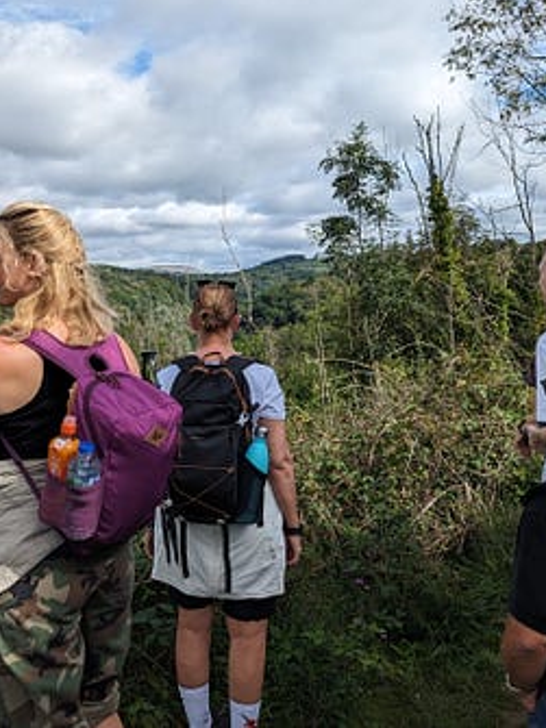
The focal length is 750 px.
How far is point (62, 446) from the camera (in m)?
1.792
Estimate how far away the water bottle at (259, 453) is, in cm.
259.6
